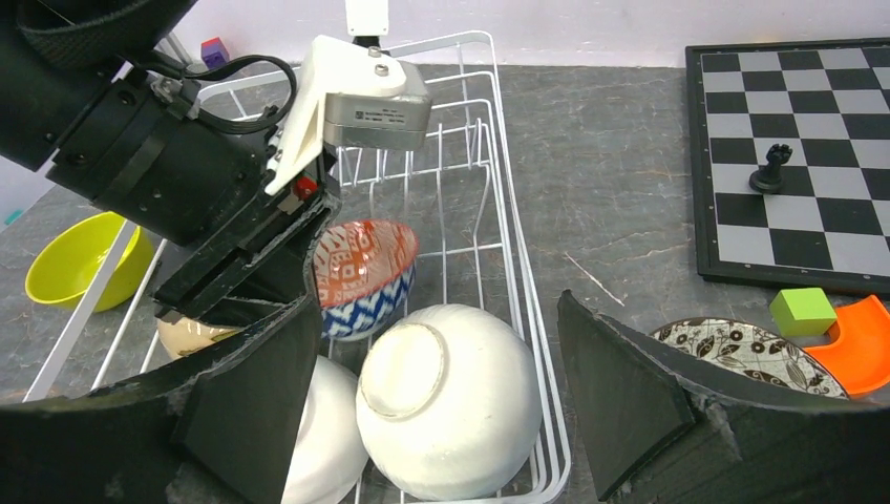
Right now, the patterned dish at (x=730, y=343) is 22.2 centimeters from the gripper tips.
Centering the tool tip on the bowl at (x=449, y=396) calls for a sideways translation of 0.5 centimeters right.
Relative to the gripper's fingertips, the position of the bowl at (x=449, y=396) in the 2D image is lower.
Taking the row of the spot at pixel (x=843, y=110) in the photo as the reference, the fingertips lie below it.
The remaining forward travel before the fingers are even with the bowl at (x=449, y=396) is 0.9 centimeters.
